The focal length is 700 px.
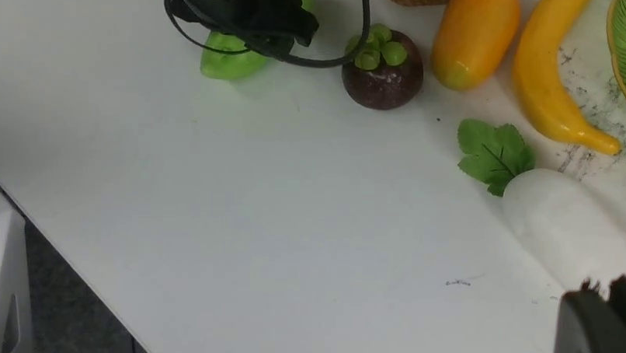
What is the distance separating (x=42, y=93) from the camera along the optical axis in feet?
2.05

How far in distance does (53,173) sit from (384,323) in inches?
11.68

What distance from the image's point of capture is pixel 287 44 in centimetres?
54.5

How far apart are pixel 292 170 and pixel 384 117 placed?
8.6 cm

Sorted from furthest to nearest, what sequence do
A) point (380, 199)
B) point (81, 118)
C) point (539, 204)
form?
point (81, 118)
point (380, 199)
point (539, 204)

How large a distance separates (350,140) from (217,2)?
15.6cm

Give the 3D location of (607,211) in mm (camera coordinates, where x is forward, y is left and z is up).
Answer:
(467, -196, -24)

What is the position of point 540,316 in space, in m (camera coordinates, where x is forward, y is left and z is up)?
(0.469, -0.152, -0.094)

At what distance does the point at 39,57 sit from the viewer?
0.65m

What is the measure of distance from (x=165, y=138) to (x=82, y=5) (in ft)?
0.62

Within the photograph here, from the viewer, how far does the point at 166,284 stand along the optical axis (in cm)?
51.5

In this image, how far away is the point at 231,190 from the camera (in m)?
0.55

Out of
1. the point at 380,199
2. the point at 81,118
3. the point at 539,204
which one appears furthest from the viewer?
the point at 81,118

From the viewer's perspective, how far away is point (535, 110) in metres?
0.53

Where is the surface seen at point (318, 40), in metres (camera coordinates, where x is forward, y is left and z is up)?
(0.615, -0.005, 0.119)

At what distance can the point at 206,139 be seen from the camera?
0.58 m

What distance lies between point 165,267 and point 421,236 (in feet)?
0.62

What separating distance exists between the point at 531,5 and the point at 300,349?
359mm

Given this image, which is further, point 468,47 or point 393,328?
point 468,47

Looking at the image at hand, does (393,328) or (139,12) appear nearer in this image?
(393,328)

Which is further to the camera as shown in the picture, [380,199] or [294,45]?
[294,45]

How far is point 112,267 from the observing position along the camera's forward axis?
0.53 metres

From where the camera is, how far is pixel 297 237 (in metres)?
0.52
